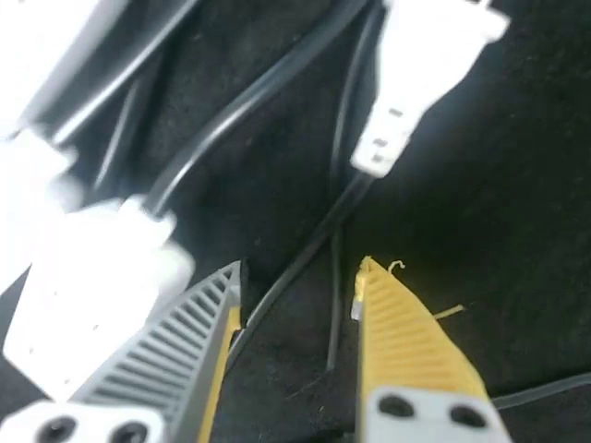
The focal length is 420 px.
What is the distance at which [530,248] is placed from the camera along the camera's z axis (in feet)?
0.41

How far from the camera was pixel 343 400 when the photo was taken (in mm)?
150

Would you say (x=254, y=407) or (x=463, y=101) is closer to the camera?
(x=463, y=101)

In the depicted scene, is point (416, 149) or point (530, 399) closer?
point (416, 149)

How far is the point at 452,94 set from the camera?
0.11 metres

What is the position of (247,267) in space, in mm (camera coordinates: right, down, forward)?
(-11, 15, 128)

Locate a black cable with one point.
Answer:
[285, 277]

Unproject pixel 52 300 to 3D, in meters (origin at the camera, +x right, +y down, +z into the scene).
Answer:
(-0.056, 0.020, 0.101)

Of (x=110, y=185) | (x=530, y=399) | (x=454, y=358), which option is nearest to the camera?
(x=454, y=358)

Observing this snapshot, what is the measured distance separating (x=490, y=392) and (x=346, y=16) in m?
0.13

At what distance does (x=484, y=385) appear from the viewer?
0.484ft

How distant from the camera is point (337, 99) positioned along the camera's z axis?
108mm

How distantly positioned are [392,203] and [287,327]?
0.05 meters

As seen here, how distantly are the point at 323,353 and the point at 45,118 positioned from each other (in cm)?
10.7

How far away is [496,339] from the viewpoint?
0.14 meters

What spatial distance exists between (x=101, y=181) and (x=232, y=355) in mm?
70

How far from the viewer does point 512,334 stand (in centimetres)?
13.9

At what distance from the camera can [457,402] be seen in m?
0.08
